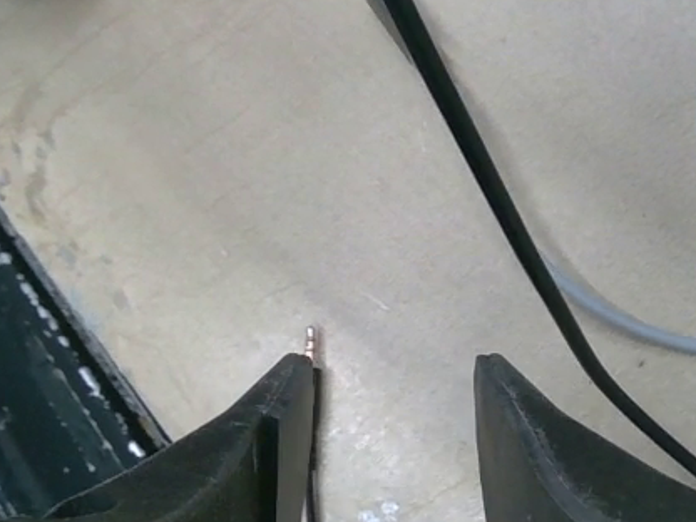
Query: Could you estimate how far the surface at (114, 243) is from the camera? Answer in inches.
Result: Its depth is about 11.9in.
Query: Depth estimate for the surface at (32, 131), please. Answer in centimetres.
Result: The camera is 33.5cm from the surface at (32, 131).
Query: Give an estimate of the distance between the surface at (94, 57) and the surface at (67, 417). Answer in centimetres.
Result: The distance is about 15.4cm.
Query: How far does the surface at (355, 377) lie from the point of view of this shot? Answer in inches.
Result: It's roughly 9.7in from the lens.
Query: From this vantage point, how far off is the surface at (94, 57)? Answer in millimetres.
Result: I'd say 328mm.
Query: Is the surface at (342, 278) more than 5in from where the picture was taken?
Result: Yes.
